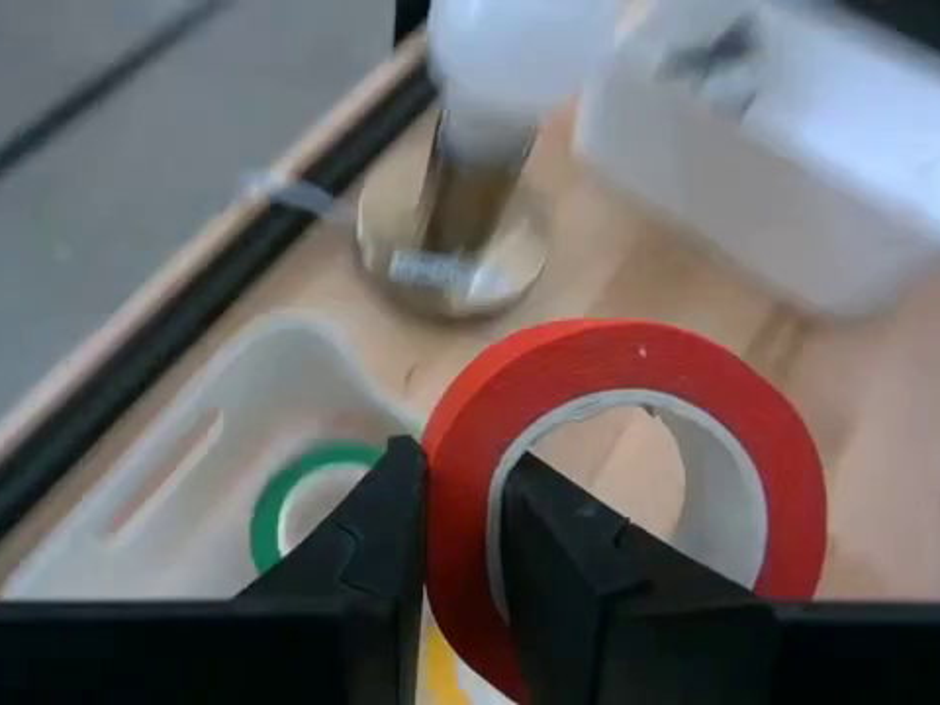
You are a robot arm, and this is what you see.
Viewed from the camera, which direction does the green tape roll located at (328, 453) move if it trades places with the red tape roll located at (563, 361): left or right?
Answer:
Right
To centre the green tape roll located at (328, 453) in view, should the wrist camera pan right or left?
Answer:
Left
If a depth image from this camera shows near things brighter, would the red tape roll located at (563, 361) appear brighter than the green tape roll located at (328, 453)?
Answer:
Yes
